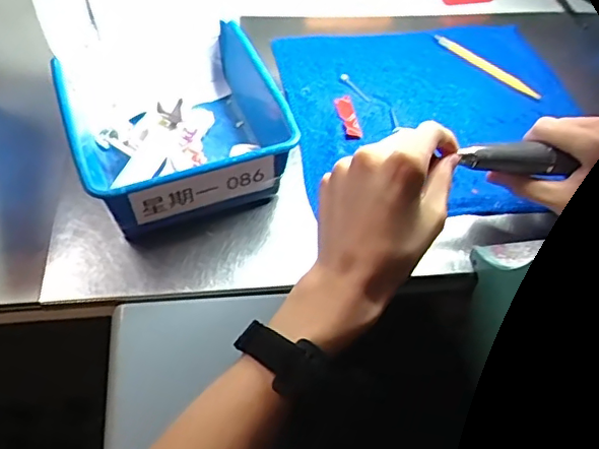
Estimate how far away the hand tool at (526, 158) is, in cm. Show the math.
Edge pixels: (458, 161), (580, 163)
Real size across the view ~ 9.4 cm
Size in the image = sqrt((580 - 458)**2 + (163 - 161)**2) = 122 px
Focal length ~ 580 px
Depth = focal length * real size / size in the image = 580 * 9.4 / 122 = 44.7 cm
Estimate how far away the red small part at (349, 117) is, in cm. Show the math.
Edge pixels: (340, 97), (355, 138)
Real size across the view ~ 4.2 cm
Size in the image = sqrt((355 - 340)**2 + (138 - 97)**2) = 44 px
Depth = focal length * real size / size in the image = 580 * 4.2 / 44 = 55.4 cm
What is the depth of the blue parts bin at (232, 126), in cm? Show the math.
Edge pixels: (72, 159), (284, 97)
Real size across the view ~ 18.6 cm
Size in the image = sqrt((284 - 72)**2 + (159 - 97)**2) = 221 px
Depth = focal length * real size / size in the image = 580 * 18.6 / 221 = 48.8 cm
